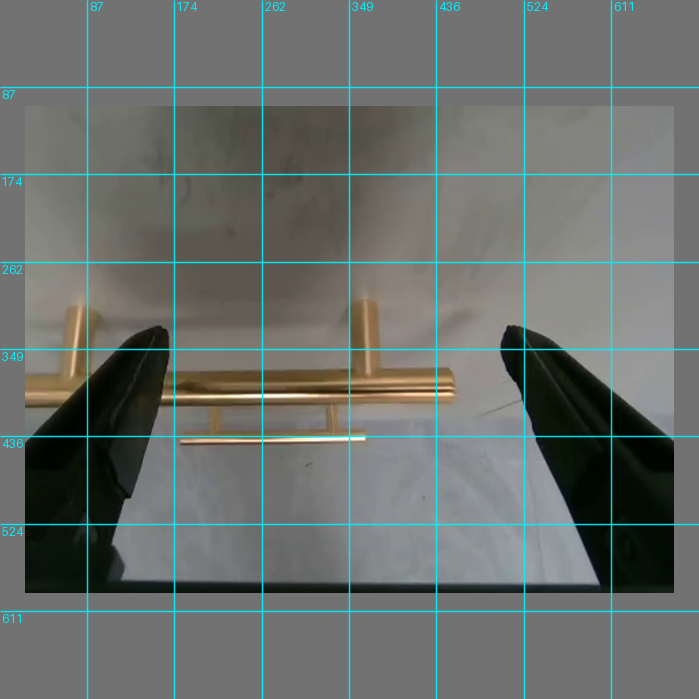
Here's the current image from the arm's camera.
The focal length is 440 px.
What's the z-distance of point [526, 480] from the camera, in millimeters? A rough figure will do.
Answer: 530 mm
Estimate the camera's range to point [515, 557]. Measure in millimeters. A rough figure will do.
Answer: 510 mm
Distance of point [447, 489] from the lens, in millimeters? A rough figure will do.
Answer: 522 mm
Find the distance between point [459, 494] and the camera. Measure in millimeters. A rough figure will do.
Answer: 521 mm
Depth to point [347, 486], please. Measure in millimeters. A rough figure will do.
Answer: 514 mm
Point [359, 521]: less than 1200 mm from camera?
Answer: yep
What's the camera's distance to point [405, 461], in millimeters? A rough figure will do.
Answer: 525 mm
